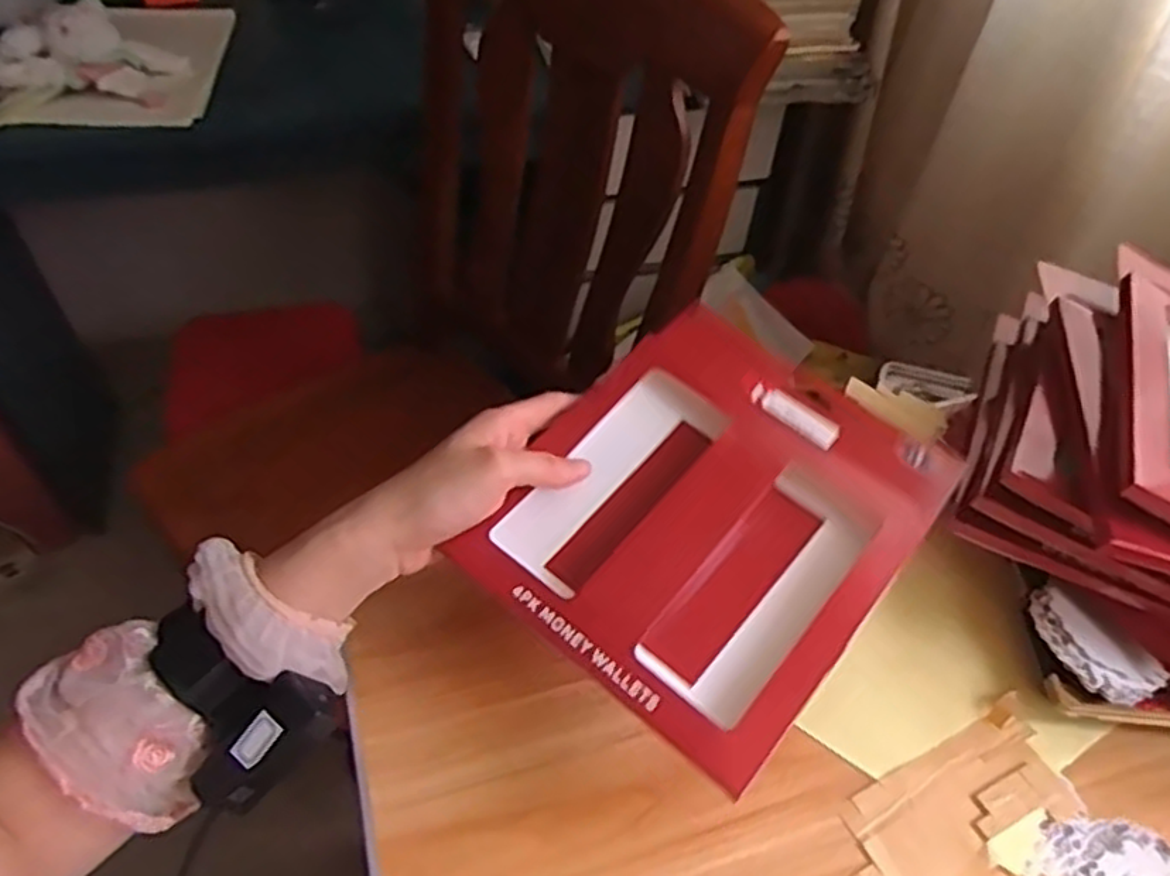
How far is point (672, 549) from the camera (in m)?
0.453
